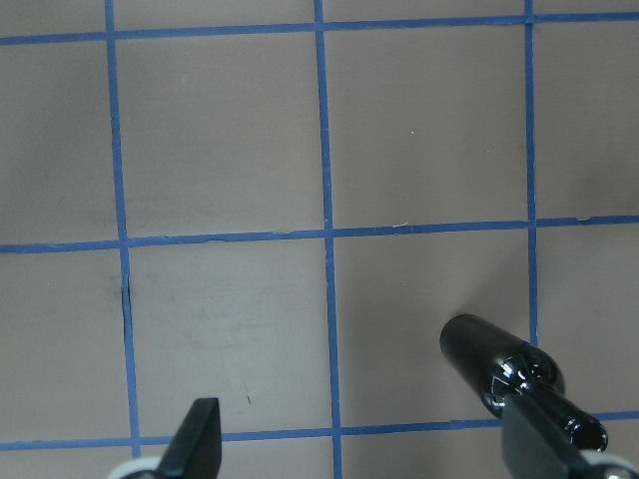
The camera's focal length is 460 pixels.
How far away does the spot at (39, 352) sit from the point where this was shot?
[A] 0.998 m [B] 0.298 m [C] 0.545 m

C

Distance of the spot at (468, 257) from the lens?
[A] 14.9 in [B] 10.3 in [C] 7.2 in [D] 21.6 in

D

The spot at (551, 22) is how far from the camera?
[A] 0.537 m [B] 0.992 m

A

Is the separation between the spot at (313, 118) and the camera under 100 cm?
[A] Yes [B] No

A

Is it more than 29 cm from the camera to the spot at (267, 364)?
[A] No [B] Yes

B

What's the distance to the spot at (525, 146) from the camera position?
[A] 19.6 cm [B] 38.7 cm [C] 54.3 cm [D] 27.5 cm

C

